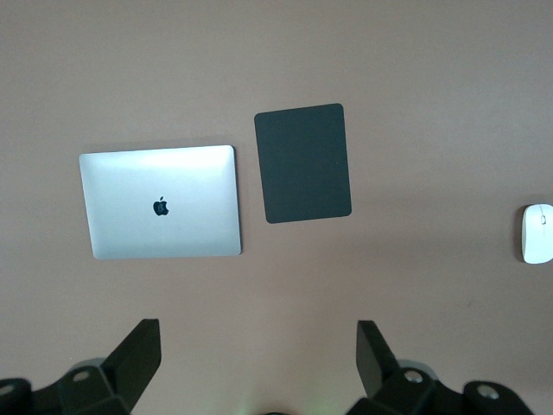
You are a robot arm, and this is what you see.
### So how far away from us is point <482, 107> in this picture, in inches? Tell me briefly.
About 23.4 inches from the camera.

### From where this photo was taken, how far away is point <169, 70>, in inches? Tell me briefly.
Roughly 24.2 inches from the viewpoint.

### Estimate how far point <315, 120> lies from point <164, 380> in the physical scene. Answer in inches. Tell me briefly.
24.8 inches or so.

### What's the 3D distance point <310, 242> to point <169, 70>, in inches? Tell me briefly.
They're about 16.4 inches apart.

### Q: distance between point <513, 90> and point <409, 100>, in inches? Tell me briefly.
~7.2 inches

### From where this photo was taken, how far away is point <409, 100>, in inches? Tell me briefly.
The camera is 23.6 inches from point <409, 100>.

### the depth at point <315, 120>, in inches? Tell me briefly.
Point <315, 120> sits about 24.2 inches away.

